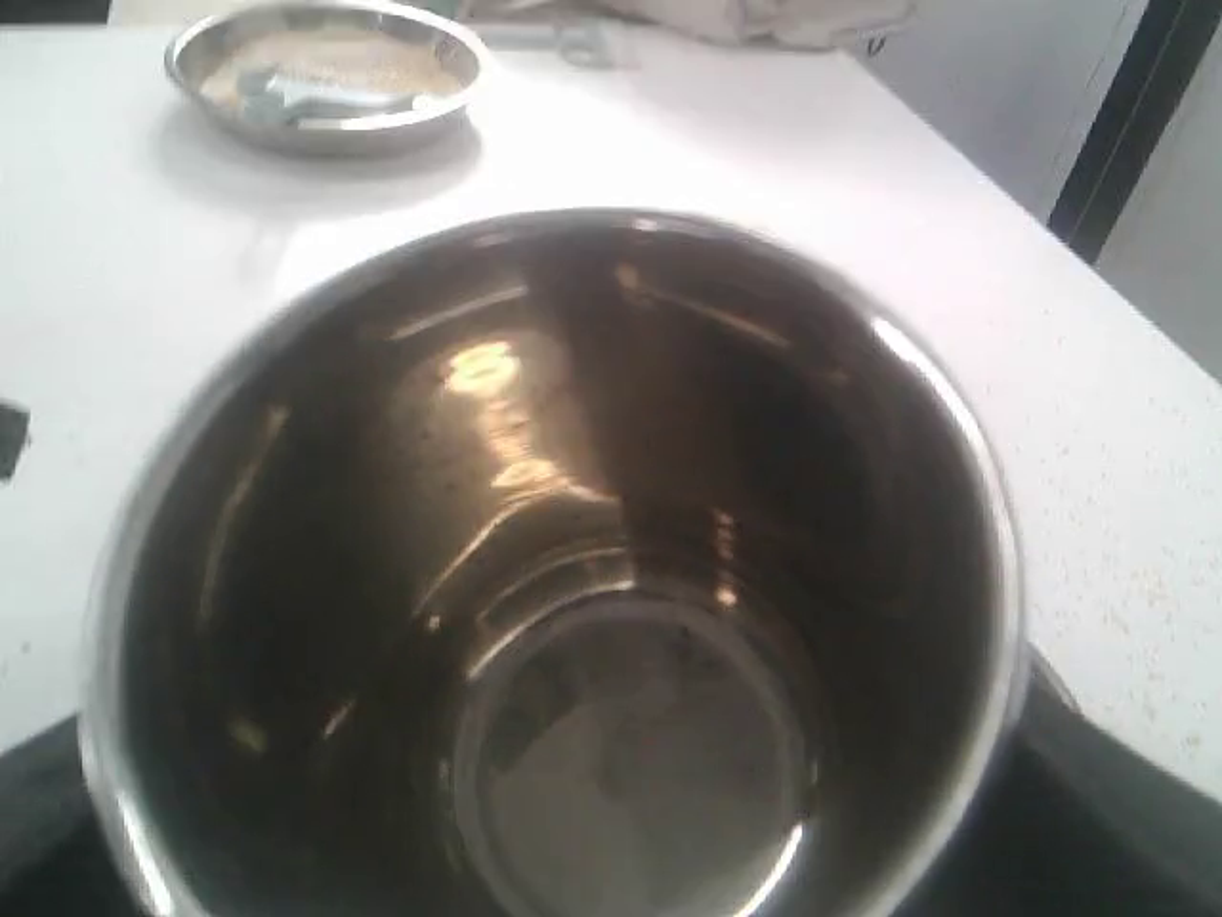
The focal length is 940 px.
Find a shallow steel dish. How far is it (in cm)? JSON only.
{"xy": [325, 75], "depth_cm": 72.4}
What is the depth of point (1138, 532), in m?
0.471
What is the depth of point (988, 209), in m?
0.703
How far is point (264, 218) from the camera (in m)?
0.610
